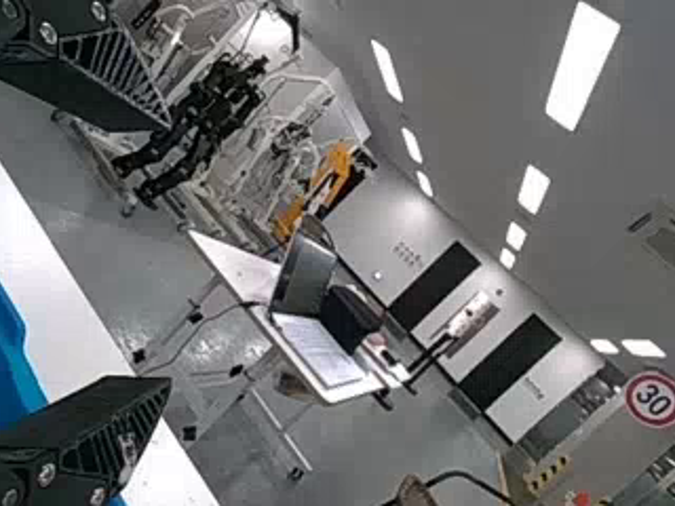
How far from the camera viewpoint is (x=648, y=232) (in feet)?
12.26

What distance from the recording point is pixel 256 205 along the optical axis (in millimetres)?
5795

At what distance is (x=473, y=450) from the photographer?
6149mm

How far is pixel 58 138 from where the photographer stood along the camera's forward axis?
3.11 metres

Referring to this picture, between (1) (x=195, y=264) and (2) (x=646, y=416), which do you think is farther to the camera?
(2) (x=646, y=416)

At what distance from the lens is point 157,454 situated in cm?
41.2

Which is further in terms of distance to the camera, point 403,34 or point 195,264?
point 403,34

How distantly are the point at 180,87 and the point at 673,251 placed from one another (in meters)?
4.20

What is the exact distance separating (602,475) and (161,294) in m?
6.97

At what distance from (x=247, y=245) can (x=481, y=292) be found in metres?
5.60

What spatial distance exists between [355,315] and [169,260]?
1.97m

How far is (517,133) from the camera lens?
14.249ft

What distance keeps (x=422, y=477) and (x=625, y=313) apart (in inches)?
154.07

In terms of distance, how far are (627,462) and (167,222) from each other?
23.055 ft

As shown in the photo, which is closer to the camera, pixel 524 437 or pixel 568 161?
pixel 568 161

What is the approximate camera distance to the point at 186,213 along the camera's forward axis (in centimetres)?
394.9

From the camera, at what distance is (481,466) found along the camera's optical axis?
576.2 centimetres

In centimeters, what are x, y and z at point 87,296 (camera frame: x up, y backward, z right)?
(-18.9, -199.0, -109.3)

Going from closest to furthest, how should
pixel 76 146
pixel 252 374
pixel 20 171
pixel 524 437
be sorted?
pixel 252 374 → pixel 20 171 → pixel 76 146 → pixel 524 437

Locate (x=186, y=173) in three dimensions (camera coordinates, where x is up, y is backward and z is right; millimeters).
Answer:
(591, -3412, -1127)

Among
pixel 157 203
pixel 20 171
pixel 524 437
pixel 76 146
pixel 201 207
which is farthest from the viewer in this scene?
pixel 524 437

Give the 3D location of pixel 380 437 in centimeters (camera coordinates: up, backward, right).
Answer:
(-144.6, -358.4, 33.7)

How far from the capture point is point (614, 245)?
14.945 ft
